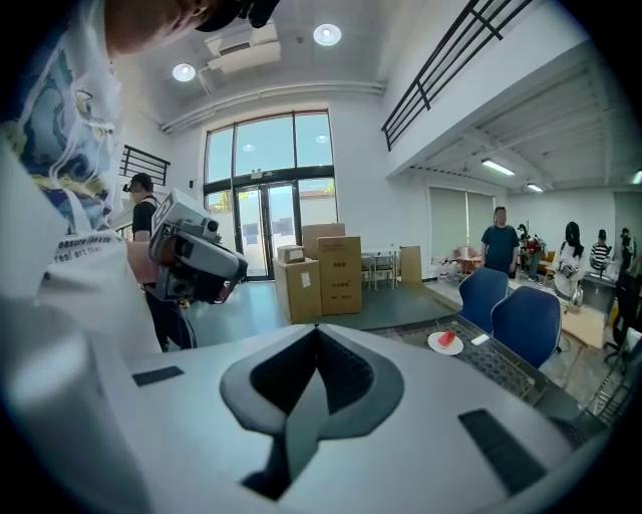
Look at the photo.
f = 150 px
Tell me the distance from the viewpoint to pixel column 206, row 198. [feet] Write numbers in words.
Twelve feet.
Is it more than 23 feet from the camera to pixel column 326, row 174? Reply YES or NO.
NO.
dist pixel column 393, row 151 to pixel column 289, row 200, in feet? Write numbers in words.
Nine feet.
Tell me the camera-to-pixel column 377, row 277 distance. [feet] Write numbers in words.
Eleven feet.
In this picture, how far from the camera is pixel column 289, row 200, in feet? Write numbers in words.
Twelve feet.
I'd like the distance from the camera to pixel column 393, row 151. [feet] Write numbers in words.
Nine feet.
